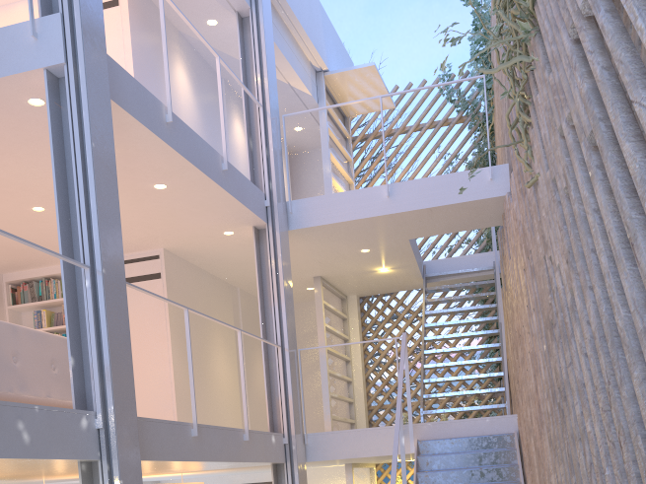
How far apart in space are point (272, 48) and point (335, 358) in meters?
2.13

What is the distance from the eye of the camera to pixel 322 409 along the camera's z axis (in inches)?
253

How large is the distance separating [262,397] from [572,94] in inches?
186

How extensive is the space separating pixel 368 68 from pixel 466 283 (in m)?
1.59

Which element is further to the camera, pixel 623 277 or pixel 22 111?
pixel 22 111

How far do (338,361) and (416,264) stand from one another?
967 millimetres

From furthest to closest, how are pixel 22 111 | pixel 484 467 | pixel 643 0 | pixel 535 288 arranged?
pixel 484 467 → pixel 22 111 → pixel 535 288 → pixel 643 0

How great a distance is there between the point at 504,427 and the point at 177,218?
81.6 inches

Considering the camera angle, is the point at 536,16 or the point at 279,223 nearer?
the point at 536,16

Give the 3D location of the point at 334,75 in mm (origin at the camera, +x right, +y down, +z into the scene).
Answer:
(91, -1080, 6310)

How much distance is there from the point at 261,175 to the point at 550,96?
2989 mm

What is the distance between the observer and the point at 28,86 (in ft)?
10.6

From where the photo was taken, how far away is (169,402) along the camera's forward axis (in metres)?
4.84

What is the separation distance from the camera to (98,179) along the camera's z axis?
298 cm

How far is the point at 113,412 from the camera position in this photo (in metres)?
2.74

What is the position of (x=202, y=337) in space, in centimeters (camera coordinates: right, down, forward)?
(-78, 61, 537)

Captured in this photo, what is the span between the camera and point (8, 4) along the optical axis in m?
4.97

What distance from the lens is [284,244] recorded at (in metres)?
4.81

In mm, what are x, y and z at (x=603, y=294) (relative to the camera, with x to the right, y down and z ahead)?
(483, 86, 1431)

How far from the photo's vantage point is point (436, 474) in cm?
396

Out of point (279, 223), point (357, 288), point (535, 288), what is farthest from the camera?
point (357, 288)

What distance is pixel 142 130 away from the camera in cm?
361

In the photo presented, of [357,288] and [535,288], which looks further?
[357,288]
